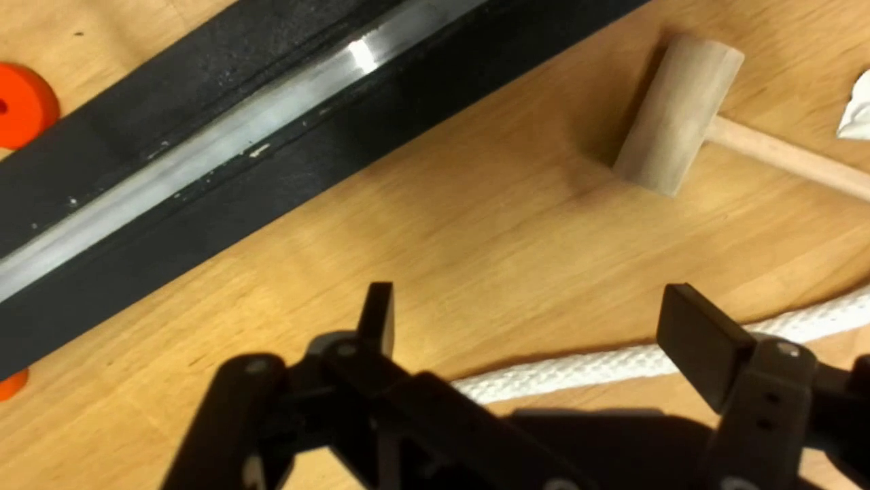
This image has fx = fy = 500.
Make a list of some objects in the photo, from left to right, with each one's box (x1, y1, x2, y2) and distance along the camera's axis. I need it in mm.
- orange plastic disc: [0, 63, 60, 150], 223 mm
- orange plastic disc: [0, 370, 29, 401], 270 mm
- white braided rope: [453, 286, 870, 404], 253 mm
- wooden mallet: [614, 35, 870, 201], 215 mm

